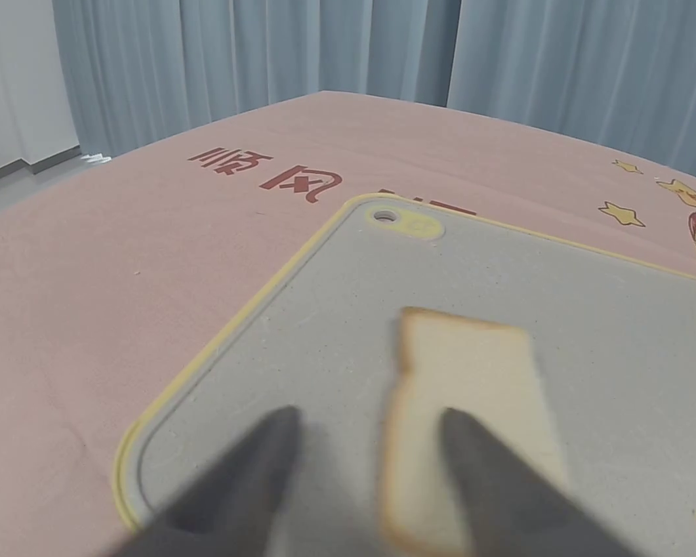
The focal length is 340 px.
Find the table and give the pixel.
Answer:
(136, 264)

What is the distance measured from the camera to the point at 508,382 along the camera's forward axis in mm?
106

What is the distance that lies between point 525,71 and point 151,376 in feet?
3.17

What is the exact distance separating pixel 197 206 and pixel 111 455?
0.15 metres

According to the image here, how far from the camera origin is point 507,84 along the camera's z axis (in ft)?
2.47

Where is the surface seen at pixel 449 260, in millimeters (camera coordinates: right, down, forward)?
(48, -8, 160)

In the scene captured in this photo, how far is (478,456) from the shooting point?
7.1cm

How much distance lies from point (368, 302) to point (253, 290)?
1.95 inches

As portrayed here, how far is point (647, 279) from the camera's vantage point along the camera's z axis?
14.7 cm

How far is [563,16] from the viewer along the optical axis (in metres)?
0.58

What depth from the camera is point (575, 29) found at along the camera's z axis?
59.9cm

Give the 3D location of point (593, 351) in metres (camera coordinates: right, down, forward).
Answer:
(0.096, 0.031, 0.114)

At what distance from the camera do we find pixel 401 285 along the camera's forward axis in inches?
5.72

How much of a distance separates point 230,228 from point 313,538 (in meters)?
0.15

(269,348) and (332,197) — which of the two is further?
(332,197)

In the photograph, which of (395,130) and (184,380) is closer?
(184,380)

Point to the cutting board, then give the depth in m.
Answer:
(635, 356), 0.110 m

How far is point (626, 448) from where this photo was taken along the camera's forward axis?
8.4cm

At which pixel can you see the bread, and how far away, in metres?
(463, 380), 0.105 metres
